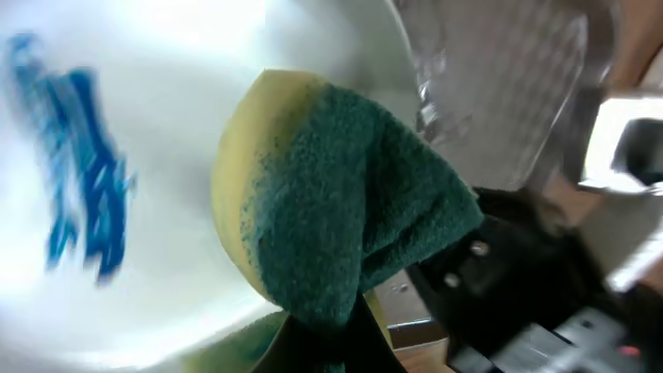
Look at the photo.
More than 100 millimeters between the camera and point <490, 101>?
yep
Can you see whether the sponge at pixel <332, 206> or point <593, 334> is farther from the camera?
point <593, 334>
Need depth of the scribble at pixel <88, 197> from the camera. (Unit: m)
about 0.141 meters
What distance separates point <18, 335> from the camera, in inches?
about 6.2 inches
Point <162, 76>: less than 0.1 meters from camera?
nope
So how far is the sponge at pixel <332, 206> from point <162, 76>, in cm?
about 10.7 centimeters
